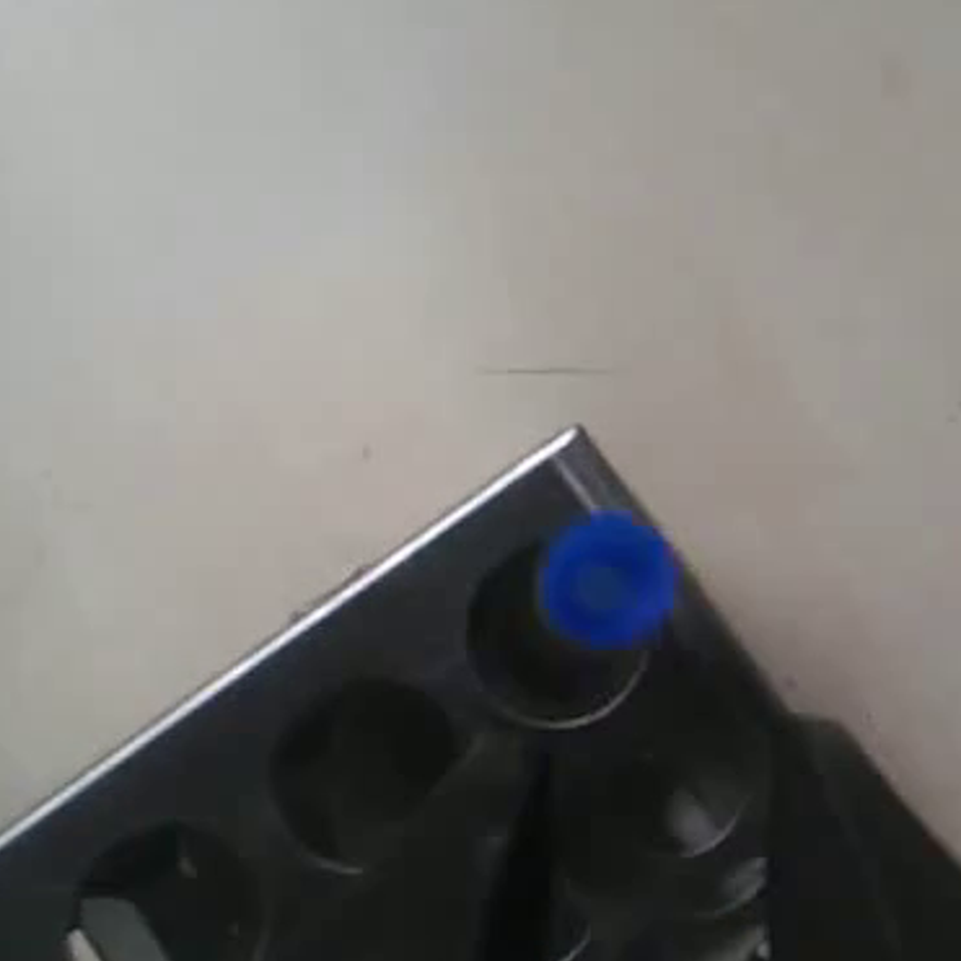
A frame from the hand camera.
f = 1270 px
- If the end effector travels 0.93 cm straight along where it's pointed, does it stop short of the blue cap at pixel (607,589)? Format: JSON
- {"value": true}
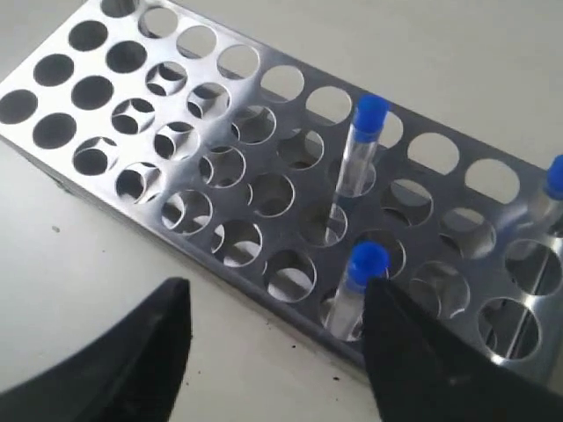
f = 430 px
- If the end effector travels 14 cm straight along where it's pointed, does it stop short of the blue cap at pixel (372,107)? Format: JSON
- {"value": false}
